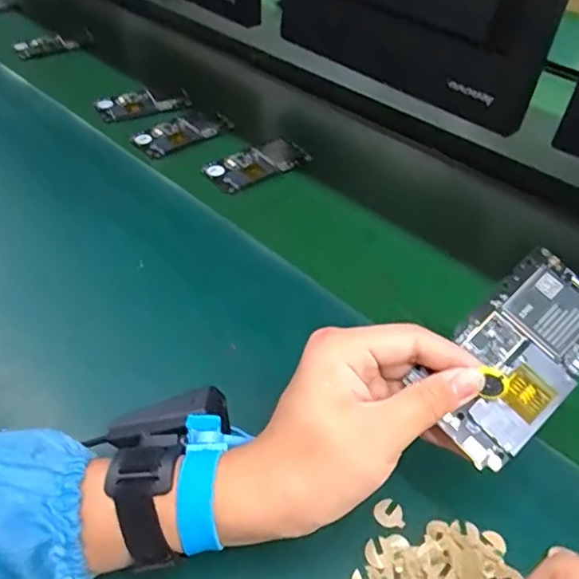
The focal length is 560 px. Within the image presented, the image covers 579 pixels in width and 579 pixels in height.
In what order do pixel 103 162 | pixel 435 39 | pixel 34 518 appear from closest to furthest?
1. pixel 34 518
2. pixel 103 162
3. pixel 435 39

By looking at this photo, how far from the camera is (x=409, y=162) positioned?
0.758 m

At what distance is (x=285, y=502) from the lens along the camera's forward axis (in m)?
0.270

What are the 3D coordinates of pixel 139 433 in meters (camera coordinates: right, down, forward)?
(-0.091, 0.088, 0.340)

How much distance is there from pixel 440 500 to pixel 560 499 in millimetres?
79

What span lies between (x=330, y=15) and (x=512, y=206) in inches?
13.67

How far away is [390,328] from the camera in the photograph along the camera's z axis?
0.299 metres

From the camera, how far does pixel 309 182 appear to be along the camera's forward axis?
24.70 inches

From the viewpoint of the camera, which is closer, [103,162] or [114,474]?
[114,474]

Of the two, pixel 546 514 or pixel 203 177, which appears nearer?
pixel 546 514

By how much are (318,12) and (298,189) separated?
0.963 feet

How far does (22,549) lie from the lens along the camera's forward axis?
26.5 centimetres

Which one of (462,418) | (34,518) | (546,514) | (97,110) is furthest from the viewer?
(97,110)

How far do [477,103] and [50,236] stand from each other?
47.3 cm

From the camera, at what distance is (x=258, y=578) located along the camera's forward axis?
1.082 ft

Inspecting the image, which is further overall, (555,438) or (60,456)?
(555,438)

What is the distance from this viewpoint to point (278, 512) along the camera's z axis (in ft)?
0.885

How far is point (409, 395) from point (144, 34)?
94.9 cm

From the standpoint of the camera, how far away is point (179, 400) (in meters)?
0.351

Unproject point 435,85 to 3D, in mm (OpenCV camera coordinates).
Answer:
(170, -237, 651)

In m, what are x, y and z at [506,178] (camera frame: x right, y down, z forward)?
(0.273, -0.140, 0.706)

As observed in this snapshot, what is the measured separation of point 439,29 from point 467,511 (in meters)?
0.505

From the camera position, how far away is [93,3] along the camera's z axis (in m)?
0.982
